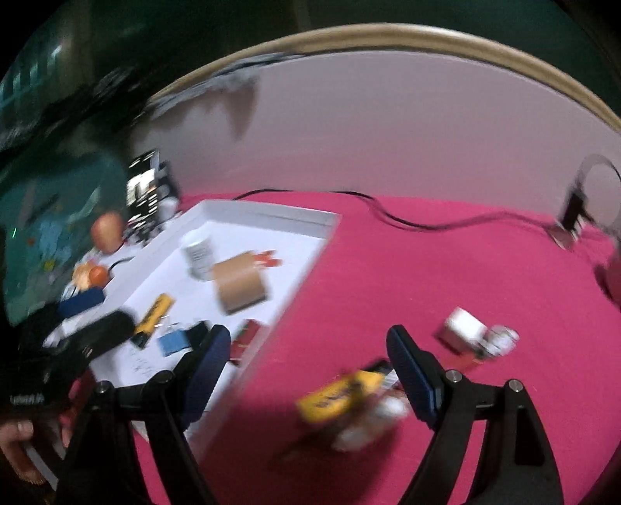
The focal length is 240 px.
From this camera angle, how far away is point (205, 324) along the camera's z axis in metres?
0.207

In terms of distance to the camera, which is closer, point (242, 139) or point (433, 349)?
point (433, 349)

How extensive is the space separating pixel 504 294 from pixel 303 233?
0.882ft

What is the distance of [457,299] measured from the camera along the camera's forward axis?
209mm

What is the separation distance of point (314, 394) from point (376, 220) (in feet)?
0.830

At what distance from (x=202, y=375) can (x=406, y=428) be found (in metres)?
0.149

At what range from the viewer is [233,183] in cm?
46.3

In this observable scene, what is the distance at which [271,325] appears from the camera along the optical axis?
182 mm

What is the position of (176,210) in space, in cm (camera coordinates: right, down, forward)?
(-26.8, -10.5, 42.4)

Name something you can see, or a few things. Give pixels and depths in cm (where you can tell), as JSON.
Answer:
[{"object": "yellow marker", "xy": [340, 394], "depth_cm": 15.5}, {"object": "tray", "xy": [311, 256]}]

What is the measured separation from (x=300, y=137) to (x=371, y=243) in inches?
8.61

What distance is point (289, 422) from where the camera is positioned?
15.3 cm

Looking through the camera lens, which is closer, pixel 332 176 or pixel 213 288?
pixel 213 288

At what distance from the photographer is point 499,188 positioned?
300 millimetres

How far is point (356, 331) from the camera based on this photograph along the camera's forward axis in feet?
0.679

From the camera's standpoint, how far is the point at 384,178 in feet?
1.210

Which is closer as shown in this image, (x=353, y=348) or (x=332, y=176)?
(x=353, y=348)

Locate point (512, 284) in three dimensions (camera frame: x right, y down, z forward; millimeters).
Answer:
(240, 26, 202)
